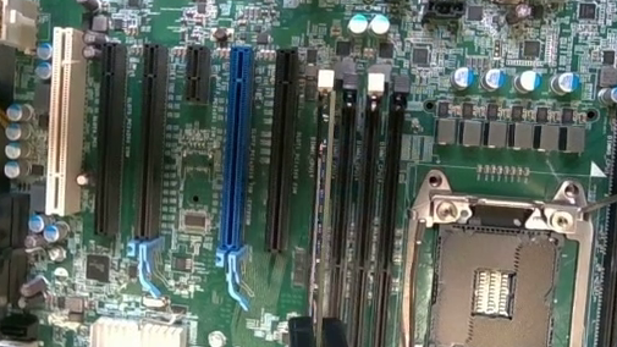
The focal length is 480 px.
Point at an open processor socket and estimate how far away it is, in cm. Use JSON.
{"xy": [492, 287], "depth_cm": 20.9}
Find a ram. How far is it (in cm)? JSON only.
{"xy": [323, 194], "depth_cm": 21.4}
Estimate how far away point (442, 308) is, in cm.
21.1
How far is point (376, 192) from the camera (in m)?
0.213
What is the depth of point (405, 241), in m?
0.213
